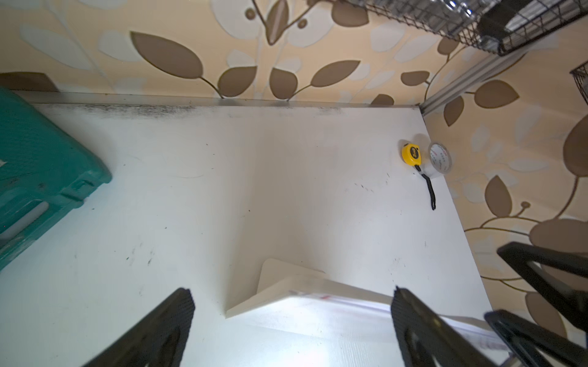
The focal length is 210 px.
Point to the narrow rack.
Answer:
(273, 291)

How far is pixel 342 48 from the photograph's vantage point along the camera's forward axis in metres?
0.419

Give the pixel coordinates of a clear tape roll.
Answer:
[440,158]

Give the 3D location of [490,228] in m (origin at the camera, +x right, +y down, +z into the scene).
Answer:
(0.587, 0.128, 0.609)

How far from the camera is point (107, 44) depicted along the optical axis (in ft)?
1.023

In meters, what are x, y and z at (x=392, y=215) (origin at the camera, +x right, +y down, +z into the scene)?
(0.258, 0.080, 0.533)

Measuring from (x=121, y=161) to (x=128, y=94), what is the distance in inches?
5.39

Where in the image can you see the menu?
[337,315]

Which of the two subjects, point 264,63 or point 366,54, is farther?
point 366,54

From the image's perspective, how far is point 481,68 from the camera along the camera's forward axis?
56.9 centimetres

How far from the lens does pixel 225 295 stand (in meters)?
0.359

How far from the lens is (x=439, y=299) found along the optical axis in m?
0.514

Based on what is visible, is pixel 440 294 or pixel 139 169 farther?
pixel 440 294

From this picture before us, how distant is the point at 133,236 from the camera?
336 millimetres

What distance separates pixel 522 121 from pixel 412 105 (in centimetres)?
27.7

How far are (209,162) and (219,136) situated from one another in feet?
0.189

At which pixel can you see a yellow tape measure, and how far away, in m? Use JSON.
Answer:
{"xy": [411, 154], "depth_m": 0.588}

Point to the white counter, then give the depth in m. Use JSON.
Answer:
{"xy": [254, 174], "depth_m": 0.436}

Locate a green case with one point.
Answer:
[41,178]

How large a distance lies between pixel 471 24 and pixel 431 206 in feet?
1.603

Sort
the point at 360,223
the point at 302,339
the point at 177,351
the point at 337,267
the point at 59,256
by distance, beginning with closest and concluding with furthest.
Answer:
1. the point at 177,351
2. the point at 59,256
3. the point at 302,339
4. the point at 337,267
5. the point at 360,223

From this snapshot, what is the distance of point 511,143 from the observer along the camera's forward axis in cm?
55.1

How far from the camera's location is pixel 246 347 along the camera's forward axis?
1.144 feet
